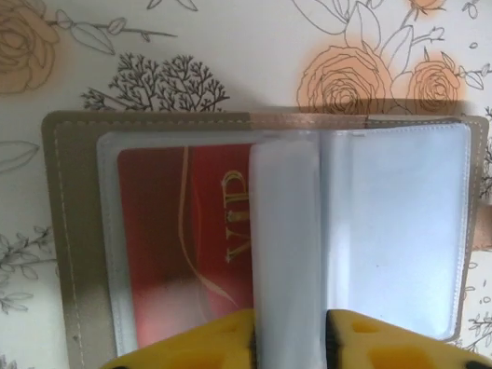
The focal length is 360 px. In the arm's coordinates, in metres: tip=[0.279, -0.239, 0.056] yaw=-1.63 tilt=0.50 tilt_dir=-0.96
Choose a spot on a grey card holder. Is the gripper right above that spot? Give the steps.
Grey card holder: at (76, 276)
Where the gripper would land: (260, 284)
Gap right in the image ~ -0.053 m
Gap up in the image ~ 0.010 m
Image right, in the arm's axes = (cos(yaw), sin(yaw)) = (cos(-1.63), sin(-1.63)) = (-0.059, -0.998)
Image up, in the arm's axes = (-sin(yaw), cos(yaw)) = (0.998, -0.059)
Move = gap right * image right + gap up * image up = -0.053 * (-0.059, -0.998) + 0.010 * (0.998, -0.059) = (0.013, 0.052) m
New position = tip + move = (0.279, -0.239) + (0.013, 0.052) = (0.292, -0.187) m
Length of the move = sqrt(0.013**2 + 0.052**2) = 0.054 m
Lined up (within 0.02 m)? 0.054 >= 0.02, so no
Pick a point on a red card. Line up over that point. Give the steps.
Red card: at (174, 239)
Where the gripper would land: (260, 284)
Gap right in the image ~ -0.026 m
Gap up in the image ~ 0.018 m
Image right, in the arm's axes = (cos(yaw), sin(yaw)) = (cos(-1.63), sin(-1.63)) = (-0.059, -0.998)
Image up, in the arm's axes = (-sin(yaw), cos(yaw)) = (0.998, -0.059)
Move = gap right * image right + gap up * image up = -0.026 * (-0.059, -0.998) + 0.018 * (0.998, -0.059) = (0.019, 0.025) m
New position = tip + move = (0.279, -0.239) + (0.019, 0.025) = (0.298, -0.214) m
Length of the move = sqrt(0.019**2 + 0.025**2) = 0.031 m
Already lined up (within 0.02 m)? 0.031 >= 0.02, so no
